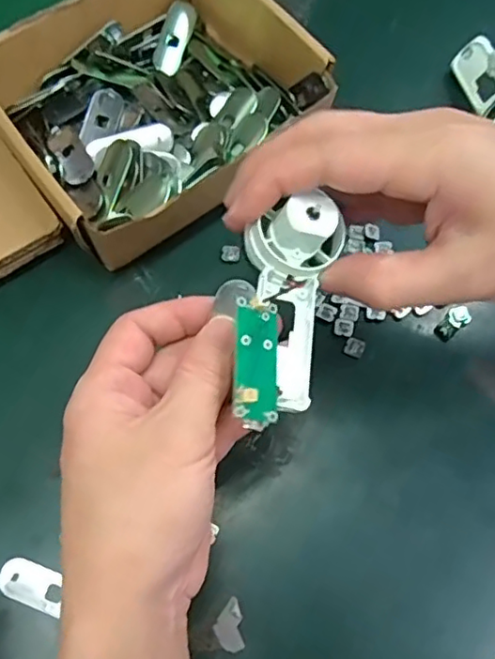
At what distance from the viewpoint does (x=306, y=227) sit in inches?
9.33

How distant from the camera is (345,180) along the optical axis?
0.23 metres

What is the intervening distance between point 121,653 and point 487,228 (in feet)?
0.64

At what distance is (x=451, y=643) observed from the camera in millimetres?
271

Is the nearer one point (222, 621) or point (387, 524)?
point (222, 621)

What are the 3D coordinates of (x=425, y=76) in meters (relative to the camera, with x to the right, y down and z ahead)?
(0.117, -0.168, 0.428)

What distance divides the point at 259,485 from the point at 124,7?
0.30 meters

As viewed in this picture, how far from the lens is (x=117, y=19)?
0.38 metres

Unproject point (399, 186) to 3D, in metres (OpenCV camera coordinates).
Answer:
(0.055, -0.051, 0.227)

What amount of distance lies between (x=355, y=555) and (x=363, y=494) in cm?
3.1

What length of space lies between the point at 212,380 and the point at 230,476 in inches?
3.48

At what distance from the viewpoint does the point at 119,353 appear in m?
0.24

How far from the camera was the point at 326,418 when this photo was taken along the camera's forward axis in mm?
314

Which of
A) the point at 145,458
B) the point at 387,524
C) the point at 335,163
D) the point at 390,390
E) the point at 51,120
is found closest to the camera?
the point at 145,458

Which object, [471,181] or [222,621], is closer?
[471,181]

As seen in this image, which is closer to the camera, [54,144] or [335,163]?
[335,163]

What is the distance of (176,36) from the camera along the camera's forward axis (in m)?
0.40

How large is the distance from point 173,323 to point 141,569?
0.336 ft

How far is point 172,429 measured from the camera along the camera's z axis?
209 millimetres

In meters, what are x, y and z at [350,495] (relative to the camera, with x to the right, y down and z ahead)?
(0.052, 0.084, 0.299)

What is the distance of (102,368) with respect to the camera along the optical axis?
23.3cm

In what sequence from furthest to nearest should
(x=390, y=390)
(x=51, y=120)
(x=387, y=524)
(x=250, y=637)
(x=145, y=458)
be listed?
(x=51, y=120), (x=390, y=390), (x=387, y=524), (x=250, y=637), (x=145, y=458)
